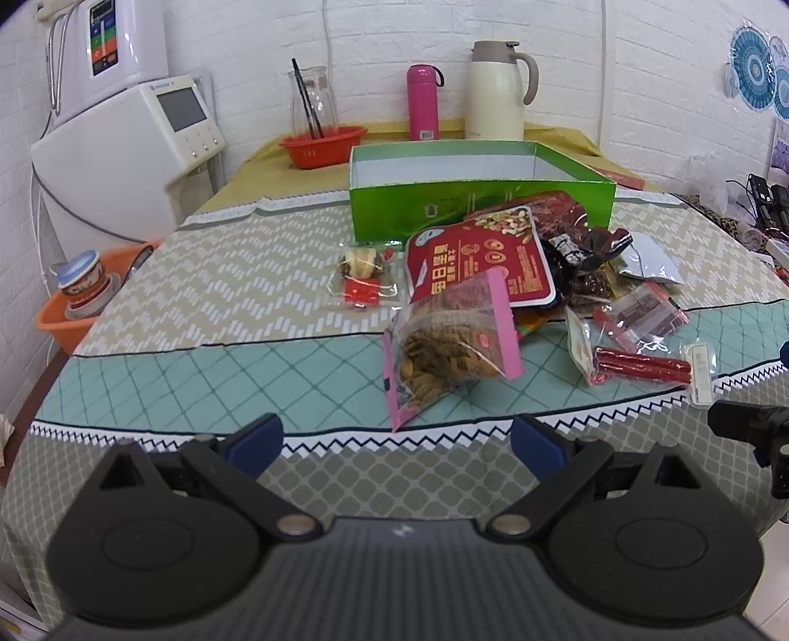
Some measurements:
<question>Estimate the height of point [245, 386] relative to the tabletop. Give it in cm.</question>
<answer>about 0.0 cm</answer>
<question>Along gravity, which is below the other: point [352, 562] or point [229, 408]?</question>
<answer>point [229, 408]</answer>
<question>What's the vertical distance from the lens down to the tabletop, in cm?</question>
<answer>about 16.7 cm</answer>
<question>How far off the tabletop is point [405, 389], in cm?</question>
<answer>about 2.0 cm</answer>
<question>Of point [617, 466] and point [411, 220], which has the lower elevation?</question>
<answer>point [411, 220]</answer>
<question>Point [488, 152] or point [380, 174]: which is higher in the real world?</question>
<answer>point [488, 152]</answer>
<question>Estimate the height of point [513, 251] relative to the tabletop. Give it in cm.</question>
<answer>about 4.3 cm</answer>
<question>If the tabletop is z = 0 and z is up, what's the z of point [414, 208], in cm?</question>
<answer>about 4.4 cm</answer>
